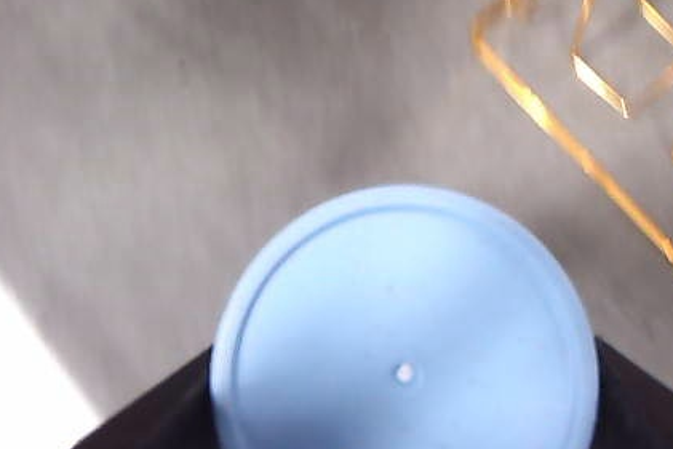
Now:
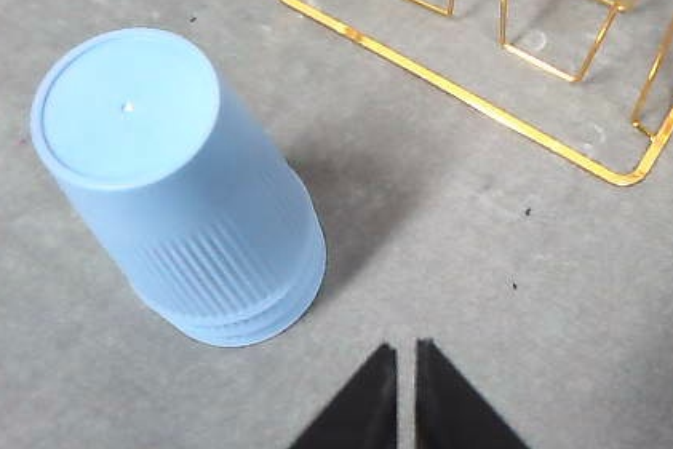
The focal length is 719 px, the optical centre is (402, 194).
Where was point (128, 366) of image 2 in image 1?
hidden
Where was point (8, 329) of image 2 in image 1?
[183, 309]
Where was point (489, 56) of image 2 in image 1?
[657, 166]
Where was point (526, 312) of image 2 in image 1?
hidden
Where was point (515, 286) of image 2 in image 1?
hidden
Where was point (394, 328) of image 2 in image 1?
hidden
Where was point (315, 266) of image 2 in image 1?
hidden
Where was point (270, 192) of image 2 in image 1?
hidden
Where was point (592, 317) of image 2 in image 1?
out of view
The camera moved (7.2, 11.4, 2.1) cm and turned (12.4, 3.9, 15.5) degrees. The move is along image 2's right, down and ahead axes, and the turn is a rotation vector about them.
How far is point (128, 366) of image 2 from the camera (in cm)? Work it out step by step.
Same point in image 1: hidden, so can't triangulate
Depth ≈ 33.3 cm
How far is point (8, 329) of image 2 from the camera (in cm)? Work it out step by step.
Same point in image 1: (183, 309)
Lens distortion: small
Corrected for the turn = (183, 309) rotated by (-12.4, -3.9, -15.5) degrees = (176, 548)
Shift in y = 548 − 329 = 219 px
Pixels from centre = 548 − 194 = 354 px
Depth = (focal length × move down − pixels from centre × move ahead) / shift = (719 × 11.4 − 354 × 2.1) / 219 = (8196.6 − 743.4) / 219 = 7453.2 / 219 = 34.0 cm
